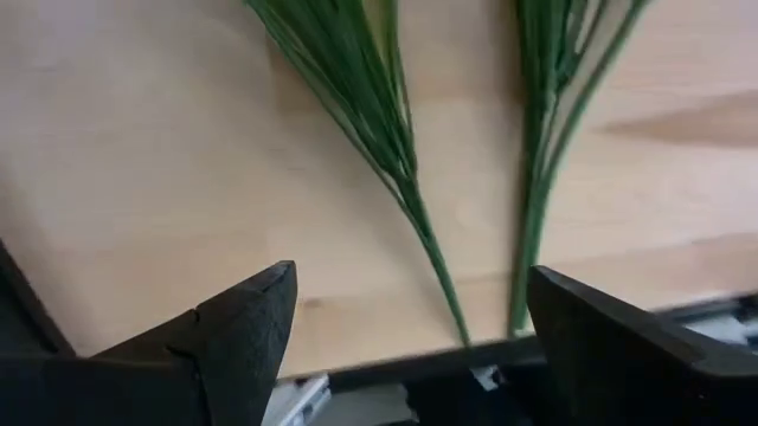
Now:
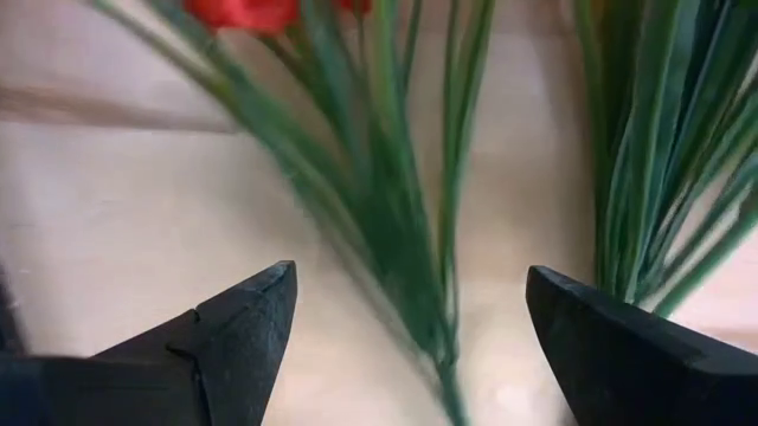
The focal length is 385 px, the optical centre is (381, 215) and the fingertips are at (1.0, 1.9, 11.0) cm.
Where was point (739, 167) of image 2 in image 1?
out of view
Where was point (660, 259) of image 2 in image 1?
[571, 48]
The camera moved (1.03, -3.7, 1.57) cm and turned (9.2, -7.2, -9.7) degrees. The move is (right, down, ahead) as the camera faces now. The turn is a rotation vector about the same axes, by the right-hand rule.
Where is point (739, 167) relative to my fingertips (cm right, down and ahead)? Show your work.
Same point in image 1: out of view, so can't triangulate
Depth by eye ≈ 11.1 cm
Right of the camera ≈ 10.5 cm
Down from the camera ≈ -1.4 cm
From the fingertips = (right, down, depth) - fingertips = (10.5, -1.4, 11.1) - (1.0, 1.9, 11.0) = (9.5, -3.3, 0.1) cm
Between the fingers? no
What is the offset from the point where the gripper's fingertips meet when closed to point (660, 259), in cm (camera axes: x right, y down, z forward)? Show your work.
Same point in image 1: (571, 48)
Lens distortion: small
With the camera's turn undone = (571, 48) rotated by (-9.2, 7.2, 9.7) degrees = (645, 146)
Parallax in y = 146 - 259 = -113 px
Pixels from centre = 146 - 215 = -69 px
Depth = (focal length × move down - pixels from centre × move ahead) / parallax = (385 × (-3.7) - (-69) × 1.57) / (-113) = (-1424.5 - (-108.33)) / (-113) = -1316.17 / (-113) = 11.6 cm
Right of the camera = (x - centre x) × depth / focal length = (660 - 381) × 11.6 / 385 = 8.4 cm
Down from the camera = (y - centre y) × depth / focal length = (259 - 215) × 11.6 / 385 = 1.3 cm
From the fingertips = (right, down, depth) - fingertips = (8.4, 1.3, 11.6) - (1.0, 1.9, 11.0) = (7.4, -0.6, 0.6) cm
Between the fingers? no
